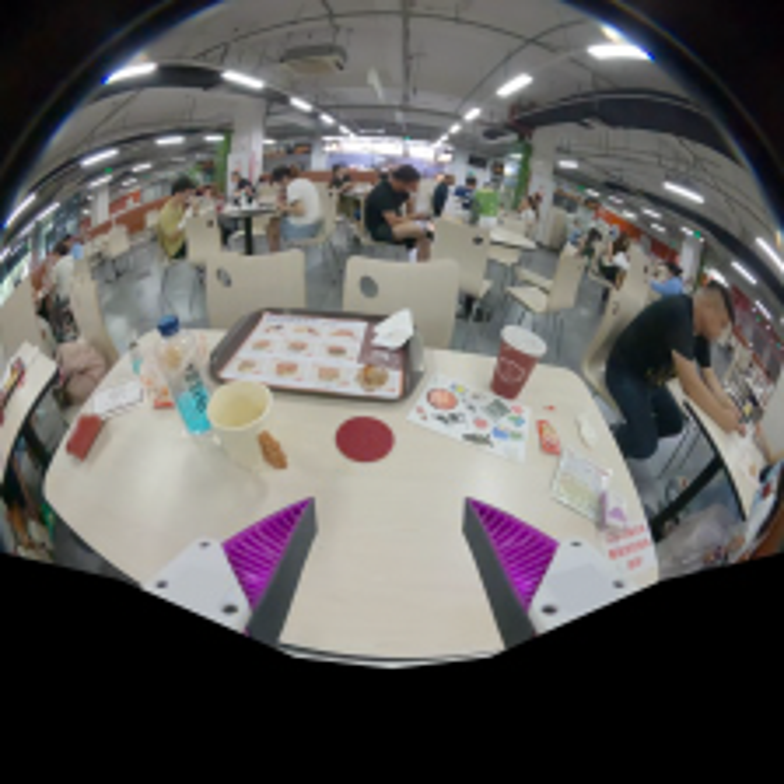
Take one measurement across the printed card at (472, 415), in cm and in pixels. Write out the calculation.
Physical span ≈ 20.6 cm
Endpoints: (420, 396), (525, 435)
Span in the image = √((525 − 420)² + (435 − 396)²) = 112 px
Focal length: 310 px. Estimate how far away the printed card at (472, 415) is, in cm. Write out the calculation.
Distance = focal length × physical span / span in the image = 310 × 20.6 / 112 = 57.0 cm
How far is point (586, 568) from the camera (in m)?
0.070
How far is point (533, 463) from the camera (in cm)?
46.4
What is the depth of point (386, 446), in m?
0.463
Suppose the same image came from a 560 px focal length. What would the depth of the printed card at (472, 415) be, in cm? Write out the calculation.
Distance = focal length × physical span / span in the image = 560 × 20.6 / 112 = 103.0 cm
